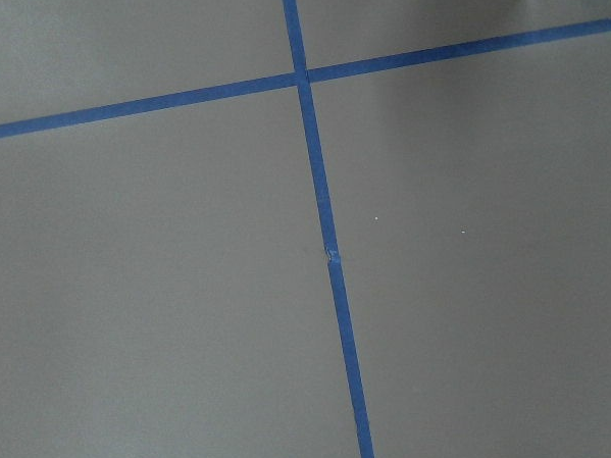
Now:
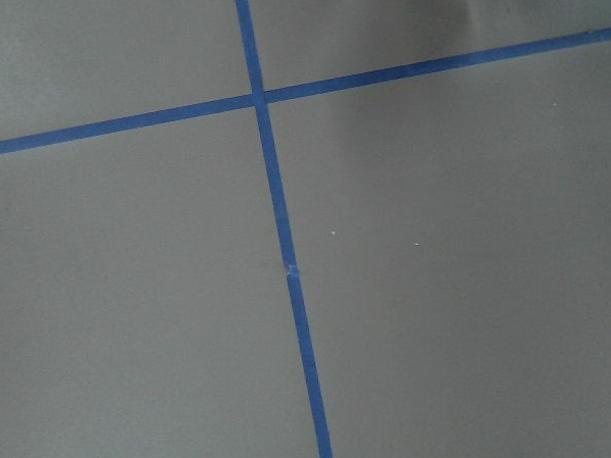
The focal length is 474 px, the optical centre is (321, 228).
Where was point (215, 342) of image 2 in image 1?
[253, 327]
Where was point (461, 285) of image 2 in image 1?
[508, 275]
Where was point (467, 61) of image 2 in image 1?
[521, 41]
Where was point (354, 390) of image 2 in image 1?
[394, 380]
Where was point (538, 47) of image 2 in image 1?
[595, 27]
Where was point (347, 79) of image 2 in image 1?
[394, 58]
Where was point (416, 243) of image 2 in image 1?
[462, 230]
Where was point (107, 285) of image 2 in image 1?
[145, 266]
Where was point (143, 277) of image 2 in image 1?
[181, 260]
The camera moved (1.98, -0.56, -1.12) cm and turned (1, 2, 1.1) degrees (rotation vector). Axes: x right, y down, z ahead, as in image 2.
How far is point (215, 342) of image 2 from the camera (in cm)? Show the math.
Same point in image 1: (253, 327)
Lens distortion: small
Without the rotation = (253, 327) rotated by (-1, -2, -1.1) degrees = (238, 338)
Disparity in x = 238 - 215 = 23 px
Pixels from centre = 238 - 321 = -83 px
Depth = (focal length × move right - pixels from centre × move ahead) / disparity = (474 × 1.98 - (-83) × (-1.12)) / 23 = (938.52 - 92.96) / 23 = 845.56 / 23 = 36.8 cm
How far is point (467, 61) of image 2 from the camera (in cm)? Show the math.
Same point in image 1: (521, 41)
Lens distortion: small
Without the rotation = (521, 41) rotated by (-1, -2, -1.1) degrees = (497, 49)
Disparity in x = 497 - 467 = 30 px
Pixels from centre = 497 - 321 = 176 px
Depth = (focal length × move right - pixels from centre × move ahead) / disparity = (474 × 1.98 - 176 × (-1.12)) / 30 = (938.52 - (-197.12)) / 30 = 1135.64 / 30 = 37.9 cm
